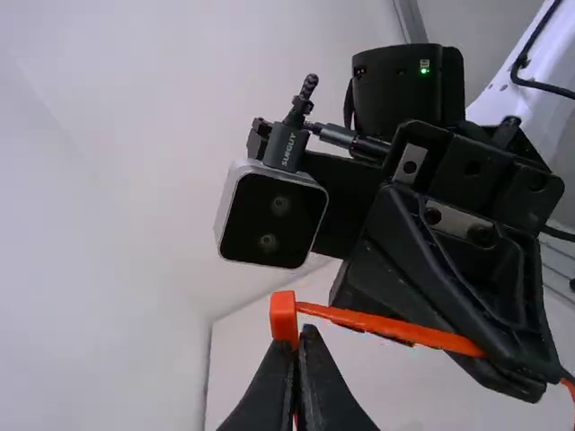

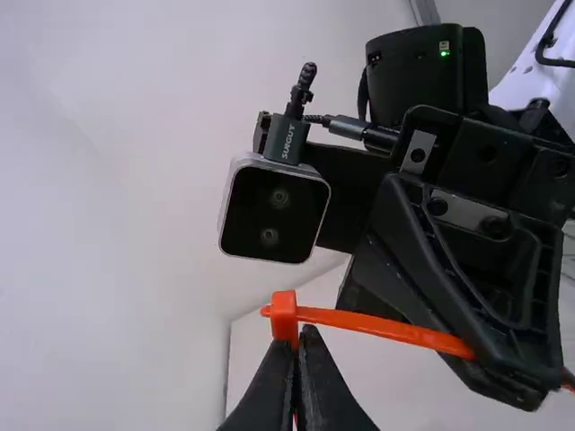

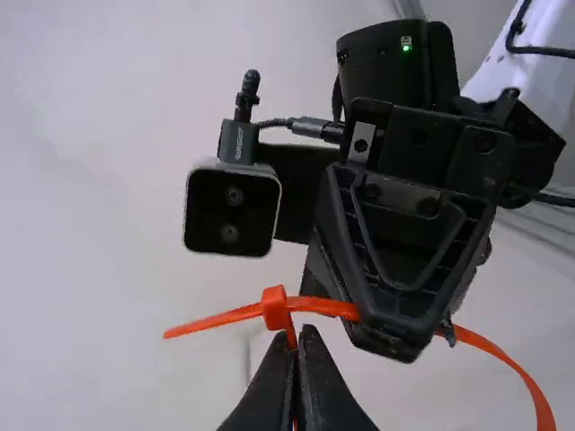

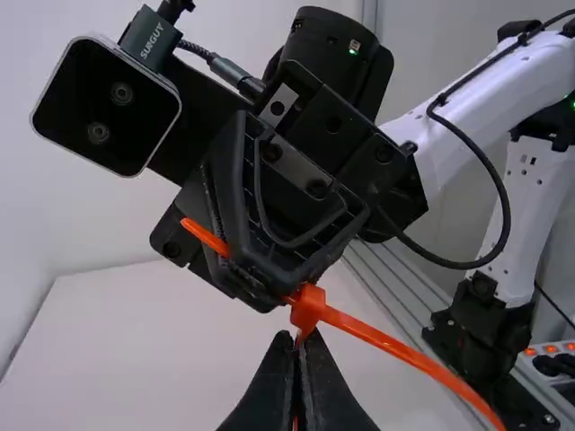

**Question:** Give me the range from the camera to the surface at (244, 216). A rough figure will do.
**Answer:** 91 mm

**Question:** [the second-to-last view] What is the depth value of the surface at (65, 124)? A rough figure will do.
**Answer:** 781 mm

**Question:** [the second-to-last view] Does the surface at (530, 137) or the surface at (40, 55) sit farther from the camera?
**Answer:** The surface at (40, 55)

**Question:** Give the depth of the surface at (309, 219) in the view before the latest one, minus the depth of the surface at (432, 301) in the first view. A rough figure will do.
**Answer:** 71 mm

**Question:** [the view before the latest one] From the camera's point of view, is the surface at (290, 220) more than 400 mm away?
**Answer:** No

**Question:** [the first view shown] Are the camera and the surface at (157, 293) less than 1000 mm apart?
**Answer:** Yes

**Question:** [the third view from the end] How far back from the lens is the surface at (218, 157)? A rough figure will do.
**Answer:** 860 mm

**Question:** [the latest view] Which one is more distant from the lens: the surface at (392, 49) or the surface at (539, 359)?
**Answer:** The surface at (392, 49)

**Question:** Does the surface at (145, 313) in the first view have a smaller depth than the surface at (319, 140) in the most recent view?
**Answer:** No

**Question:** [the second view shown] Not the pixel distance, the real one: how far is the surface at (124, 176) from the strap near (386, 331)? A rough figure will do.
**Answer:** 884 mm

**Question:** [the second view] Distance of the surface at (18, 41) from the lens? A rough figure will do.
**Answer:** 728 mm

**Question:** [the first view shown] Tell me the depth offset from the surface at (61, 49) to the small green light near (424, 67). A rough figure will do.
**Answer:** -522 mm

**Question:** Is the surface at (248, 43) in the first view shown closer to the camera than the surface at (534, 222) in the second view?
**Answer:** No

